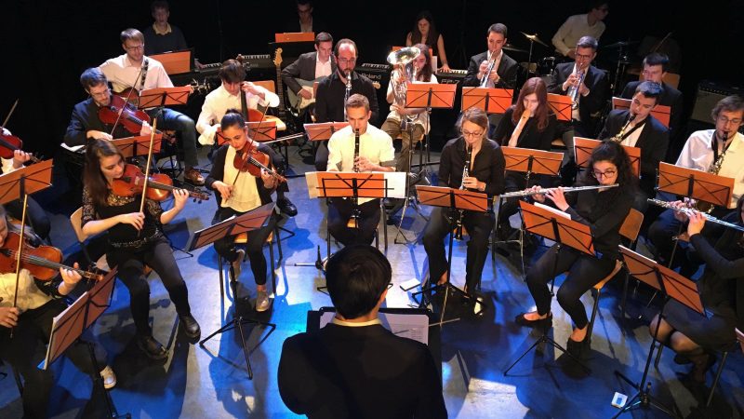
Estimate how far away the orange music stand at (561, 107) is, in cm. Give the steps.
Edge pixels: (559, 94), (559, 120)
True span ≈ 26.5 cm
Apparent span = 120 - 94 = 26 px
Focal length ≈ 530 px
Distance = focal length × true span / apparent span = 530 × 26.5 / 26 = 540.2 cm
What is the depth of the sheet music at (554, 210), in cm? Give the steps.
Edge pixels: (533, 203), (571, 217)
True span ≈ 27.0 cm
Apparent span = √((571 - 533)² + (217 - 203)²) = 40 px
Distance = focal length × true span / apparent span = 530 × 27.0 / 40 = 357.8 cm
